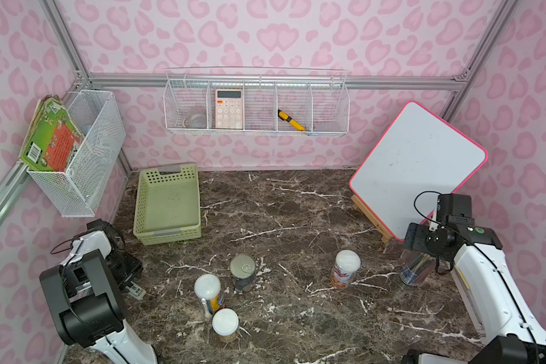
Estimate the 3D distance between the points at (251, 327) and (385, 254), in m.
0.486
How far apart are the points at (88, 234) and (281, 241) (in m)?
0.574
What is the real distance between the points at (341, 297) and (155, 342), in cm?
53.5
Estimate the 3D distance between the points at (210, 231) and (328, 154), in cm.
56.0
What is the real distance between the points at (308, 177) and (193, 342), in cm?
71.4
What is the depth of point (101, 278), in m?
0.496
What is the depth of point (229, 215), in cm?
109.3
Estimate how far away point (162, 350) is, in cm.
81.1
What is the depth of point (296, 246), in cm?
100.8
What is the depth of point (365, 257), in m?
0.981
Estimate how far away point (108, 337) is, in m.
0.511
